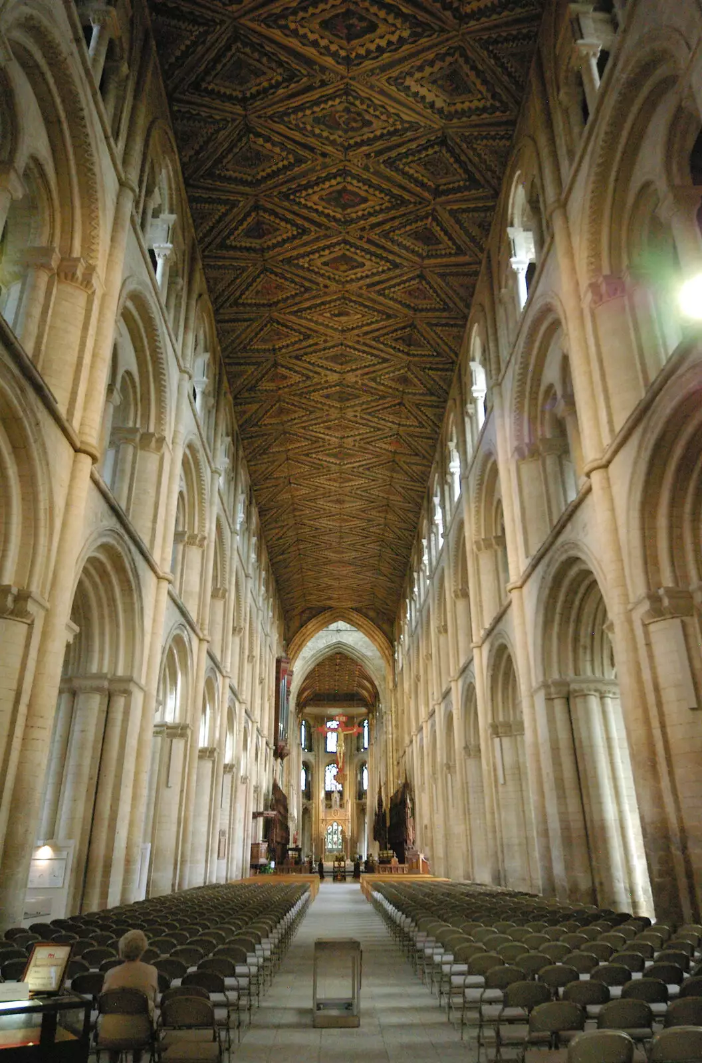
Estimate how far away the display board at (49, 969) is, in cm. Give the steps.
Endpoints: (47, 942), (47, 996)
Physical size: about 27.6 cm
Apparent size = 996 - 942 = 54 px
Focal length: about 740 px
Distance from the camera = focal length * physical size / apparent size = 740 * 27.6 / 54 = 378.2 cm
